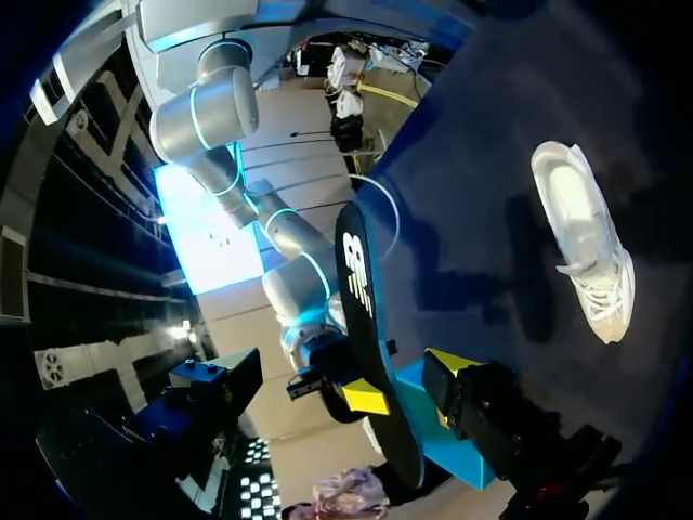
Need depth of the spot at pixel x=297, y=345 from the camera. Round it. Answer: 32 centimeters.
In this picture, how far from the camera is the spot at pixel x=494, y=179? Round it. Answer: 33 centimeters.
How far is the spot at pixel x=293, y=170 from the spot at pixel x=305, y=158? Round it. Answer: 20 centimeters.
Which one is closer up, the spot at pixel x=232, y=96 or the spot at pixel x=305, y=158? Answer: The spot at pixel x=232, y=96.
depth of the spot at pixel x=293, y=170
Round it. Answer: 220 centimeters.
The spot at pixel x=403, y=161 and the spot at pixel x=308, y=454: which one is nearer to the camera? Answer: The spot at pixel x=403, y=161.
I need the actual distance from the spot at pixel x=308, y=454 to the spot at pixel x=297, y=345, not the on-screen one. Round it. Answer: 249 centimeters.
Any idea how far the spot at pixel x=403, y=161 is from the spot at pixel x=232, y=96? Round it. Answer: 46 centimeters.
